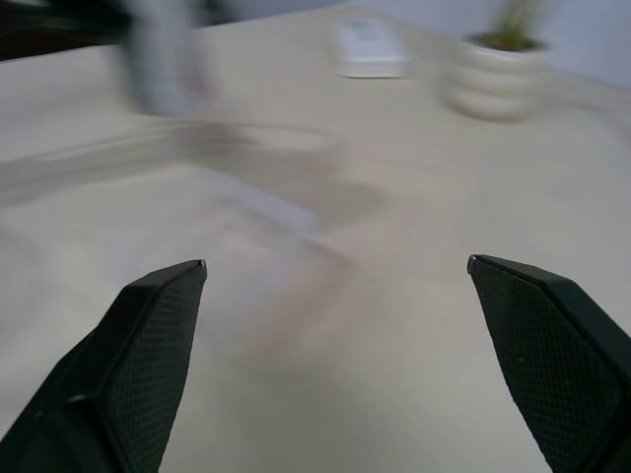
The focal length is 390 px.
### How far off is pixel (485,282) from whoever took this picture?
0.096 m

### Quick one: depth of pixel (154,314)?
0.070 m

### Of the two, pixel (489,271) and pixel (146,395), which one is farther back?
pixel (489,271)

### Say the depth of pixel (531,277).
0.077 m

